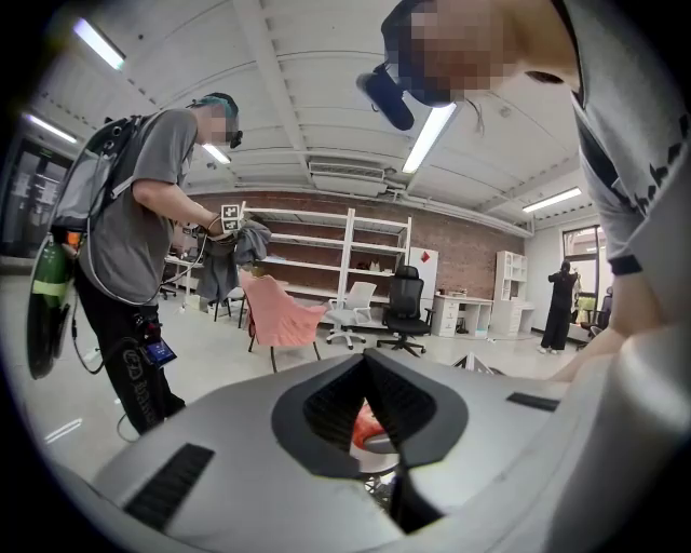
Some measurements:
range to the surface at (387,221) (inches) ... 98
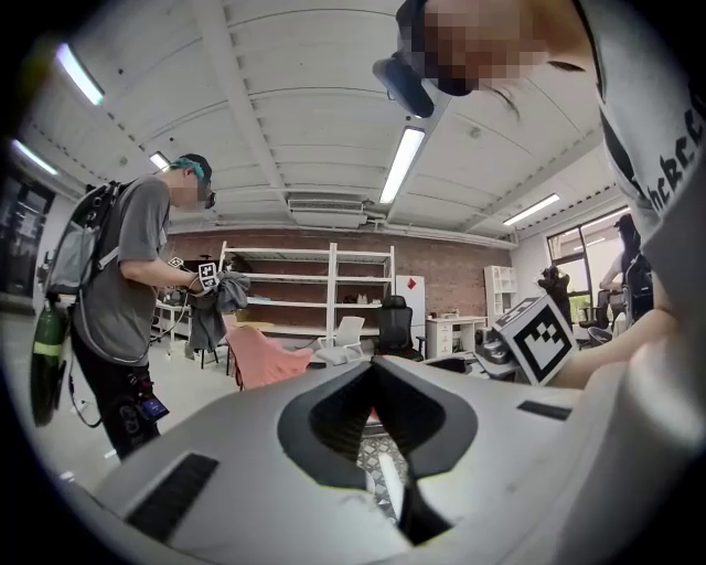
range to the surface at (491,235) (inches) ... 139
